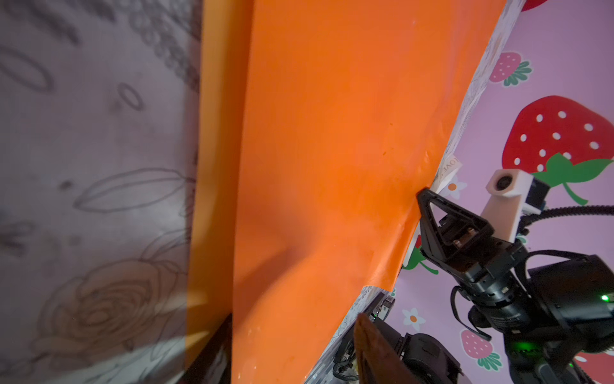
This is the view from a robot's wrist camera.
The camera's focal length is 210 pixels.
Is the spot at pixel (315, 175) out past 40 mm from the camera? yep
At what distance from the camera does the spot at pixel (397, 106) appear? 10.9 cm from the camera.
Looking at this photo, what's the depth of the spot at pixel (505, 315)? 23.2 cm or so.
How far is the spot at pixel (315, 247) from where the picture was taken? I'd say 11.5 cm.
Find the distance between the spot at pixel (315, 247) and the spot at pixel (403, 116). Around 8.7 cm, point to point.
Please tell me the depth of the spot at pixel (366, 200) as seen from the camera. Close to 14.0 cm.
